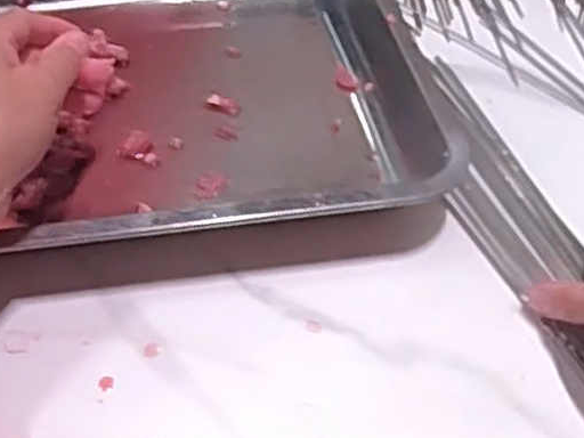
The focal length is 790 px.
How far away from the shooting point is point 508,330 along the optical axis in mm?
432

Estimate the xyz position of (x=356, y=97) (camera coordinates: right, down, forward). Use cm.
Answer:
(3.9, -7.8, 53.2)

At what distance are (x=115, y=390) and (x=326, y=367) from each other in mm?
108

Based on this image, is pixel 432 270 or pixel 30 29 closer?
pixel 30 29

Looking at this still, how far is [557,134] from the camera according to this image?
53.6 cm

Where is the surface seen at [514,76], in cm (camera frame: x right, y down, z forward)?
(14.6, -9.4, 57.1)

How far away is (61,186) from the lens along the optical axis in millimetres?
465

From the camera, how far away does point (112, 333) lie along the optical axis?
406 mm

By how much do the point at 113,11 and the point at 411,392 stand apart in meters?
0.354

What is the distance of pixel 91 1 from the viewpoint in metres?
0.585

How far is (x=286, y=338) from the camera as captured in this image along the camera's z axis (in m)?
0.415

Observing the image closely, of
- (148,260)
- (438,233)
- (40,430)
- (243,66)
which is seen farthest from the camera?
(243,66)

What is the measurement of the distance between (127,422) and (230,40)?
30.6 centimetres

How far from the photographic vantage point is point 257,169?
1.628 feet

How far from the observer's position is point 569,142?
0.530 m

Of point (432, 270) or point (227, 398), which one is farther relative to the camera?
point (432, 270)

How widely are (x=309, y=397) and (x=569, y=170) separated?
22.5 cm

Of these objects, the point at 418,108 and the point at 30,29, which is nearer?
the point at 30,29

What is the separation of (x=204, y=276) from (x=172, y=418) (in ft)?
0.289

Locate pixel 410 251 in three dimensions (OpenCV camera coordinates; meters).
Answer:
(0.064, 0.019, 0.461)

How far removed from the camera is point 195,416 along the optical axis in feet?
1.252

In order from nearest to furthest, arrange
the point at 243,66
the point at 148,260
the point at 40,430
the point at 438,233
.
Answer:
1. the point at 40,430
2. the point at 148,260
3. the point at 438,233
4. the point at 243,66

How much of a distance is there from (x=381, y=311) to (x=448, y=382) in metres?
0.050
